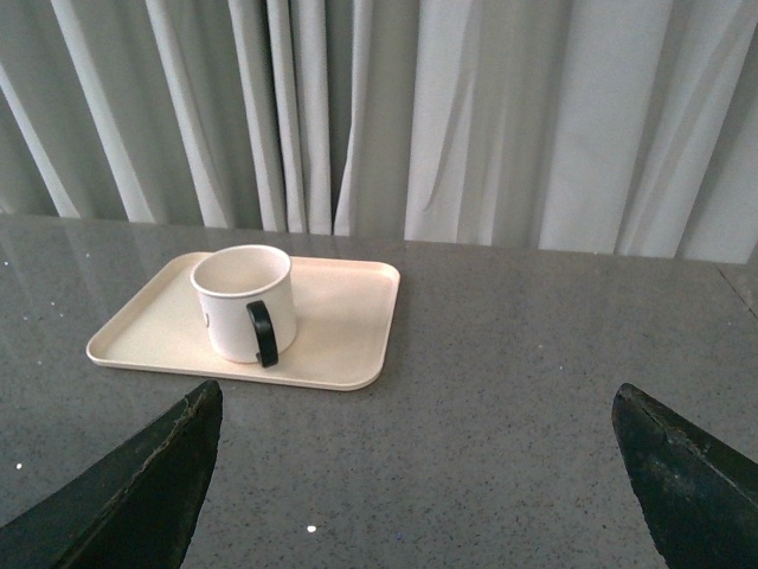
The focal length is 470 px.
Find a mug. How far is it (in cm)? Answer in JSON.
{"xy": [249, 317], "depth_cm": 42.9}
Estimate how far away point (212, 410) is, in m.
0.093
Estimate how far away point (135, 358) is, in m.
0.478
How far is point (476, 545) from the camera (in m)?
0.311
